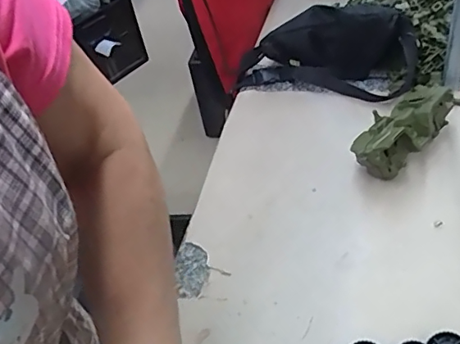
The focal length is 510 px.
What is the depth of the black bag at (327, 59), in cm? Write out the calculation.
Opposite edges: (242, 60), (415, 76)
True size ≈ 30.5 cm
Size in the image = √((415 - 242)² + (76 - 60)²) = 174 px
Distance = focal length · true size / size in the image = 510 · 30.5 / 174 = 89.4 cm
